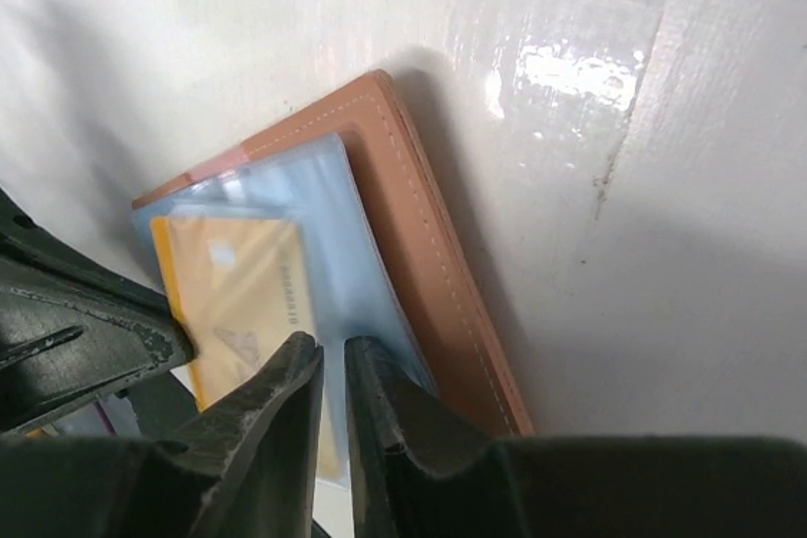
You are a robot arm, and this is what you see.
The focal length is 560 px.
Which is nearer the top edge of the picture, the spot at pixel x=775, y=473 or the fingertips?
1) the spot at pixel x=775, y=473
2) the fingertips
2

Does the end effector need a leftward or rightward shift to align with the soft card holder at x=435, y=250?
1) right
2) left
1

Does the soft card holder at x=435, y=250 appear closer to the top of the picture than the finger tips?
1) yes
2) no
1

